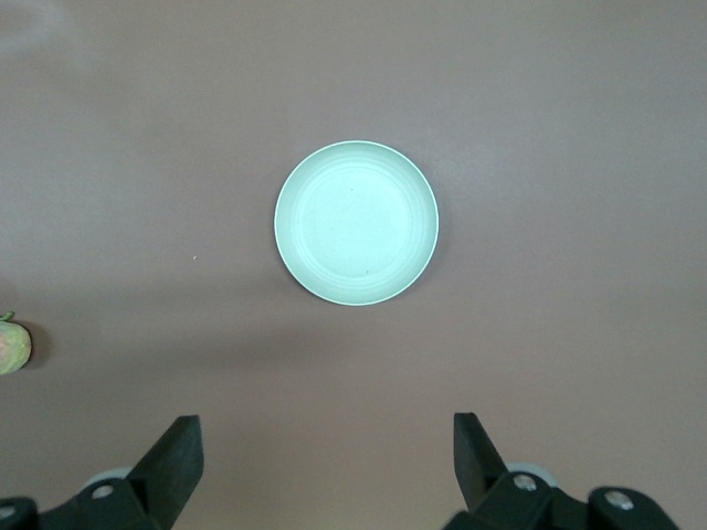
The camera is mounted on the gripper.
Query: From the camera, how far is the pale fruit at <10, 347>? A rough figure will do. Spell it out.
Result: five hundred seventy-nine millimetres
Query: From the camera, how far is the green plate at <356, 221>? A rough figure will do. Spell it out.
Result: six hundred eight millimetres
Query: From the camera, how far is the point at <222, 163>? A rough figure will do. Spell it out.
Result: six hundred three millimetres
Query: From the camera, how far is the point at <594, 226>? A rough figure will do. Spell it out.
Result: six hundred eleven millimetres
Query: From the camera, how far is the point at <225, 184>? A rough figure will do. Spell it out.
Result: six hundred seven millimetres
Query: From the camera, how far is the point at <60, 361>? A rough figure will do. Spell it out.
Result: six hundred thirty-five millimetres
